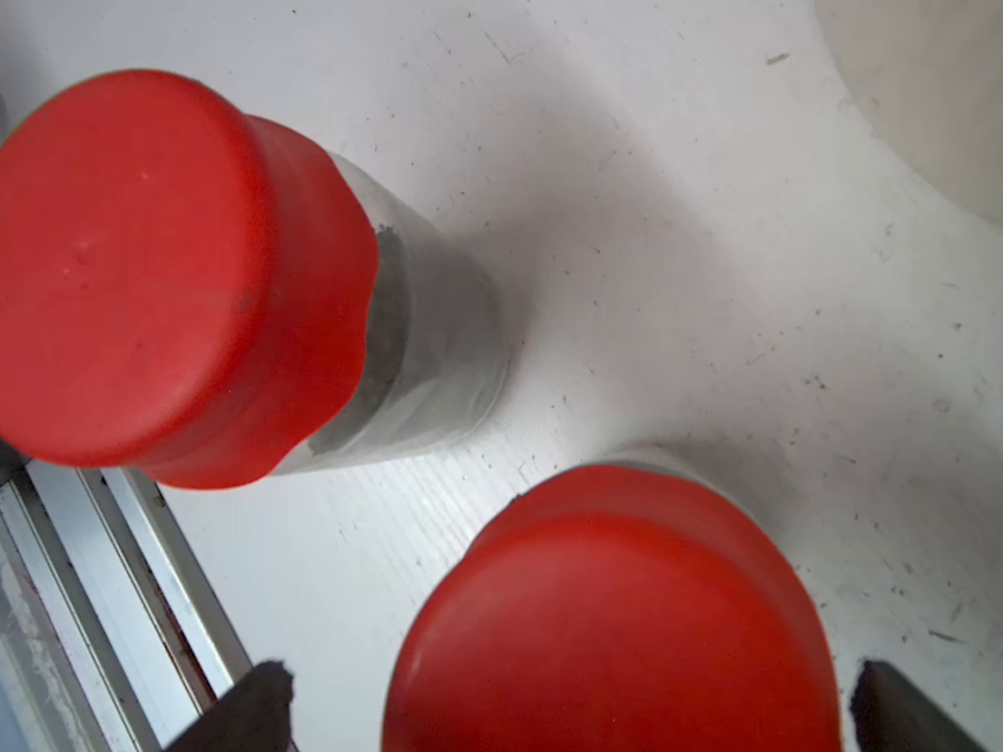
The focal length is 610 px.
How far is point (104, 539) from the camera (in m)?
0.252
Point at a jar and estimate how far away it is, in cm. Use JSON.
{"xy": [221, 319], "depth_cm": 9.6}
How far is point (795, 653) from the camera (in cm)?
8.2
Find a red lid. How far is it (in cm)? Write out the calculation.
Location: (614, 712)
Opposite edges: (392, 681), (834, 681)
Size in pixels = 834 − 392 = 442 px
Physical size ≈ 6.2 cm
Depth = focal length × physical size / size in pixels = 610 × 6.2 / 442 = 8.6 cm
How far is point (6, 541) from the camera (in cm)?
25.8
